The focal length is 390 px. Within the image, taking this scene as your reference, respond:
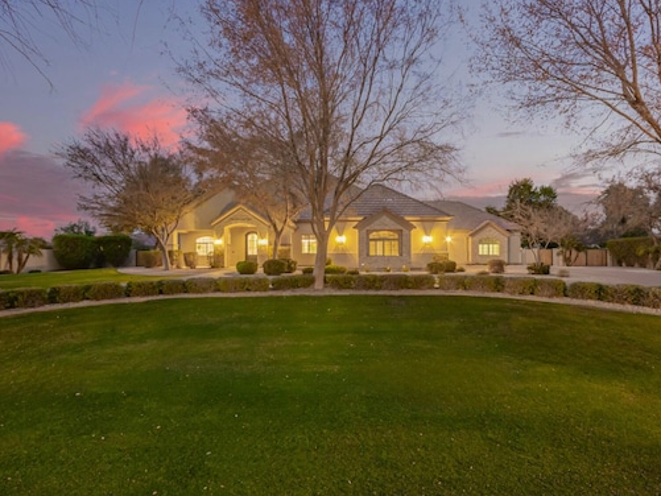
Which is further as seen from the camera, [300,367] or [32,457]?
[300,367]

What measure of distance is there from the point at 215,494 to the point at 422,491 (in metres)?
1.65

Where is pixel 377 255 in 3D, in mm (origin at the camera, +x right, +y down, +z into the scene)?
(3281, 511, 26782)

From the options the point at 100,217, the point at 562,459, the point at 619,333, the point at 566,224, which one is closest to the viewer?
the point at 562,459

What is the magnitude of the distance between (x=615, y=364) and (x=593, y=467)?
4027mm

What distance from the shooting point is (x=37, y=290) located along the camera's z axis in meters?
11.6

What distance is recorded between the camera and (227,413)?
181 inches

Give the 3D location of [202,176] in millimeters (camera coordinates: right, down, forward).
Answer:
(-8808, -4944, 27126)

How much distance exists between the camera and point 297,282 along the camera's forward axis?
14.6 meters

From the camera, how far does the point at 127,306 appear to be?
11.6 meters

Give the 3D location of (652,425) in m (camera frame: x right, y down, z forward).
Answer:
(3.61, 1.99, 4.28)

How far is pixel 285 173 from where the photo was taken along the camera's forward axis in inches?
581

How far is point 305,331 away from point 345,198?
16.8m

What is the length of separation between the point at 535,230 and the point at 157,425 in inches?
1141

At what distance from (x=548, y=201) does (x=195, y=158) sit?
42.3 meters

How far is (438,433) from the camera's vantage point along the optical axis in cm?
406

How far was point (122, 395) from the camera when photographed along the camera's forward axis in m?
5.25

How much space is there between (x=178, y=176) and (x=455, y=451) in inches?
1128

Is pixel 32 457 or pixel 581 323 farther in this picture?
pixel 581 323

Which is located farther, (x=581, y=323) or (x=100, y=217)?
(x=100, y=217)

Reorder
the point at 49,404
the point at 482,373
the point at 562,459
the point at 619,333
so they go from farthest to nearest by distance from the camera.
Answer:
the point at 619,333
the point at 482,373
the point at 49,404
the point at 562,459

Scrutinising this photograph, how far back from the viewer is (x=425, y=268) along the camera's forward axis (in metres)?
26.6

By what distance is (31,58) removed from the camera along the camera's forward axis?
2.73 m
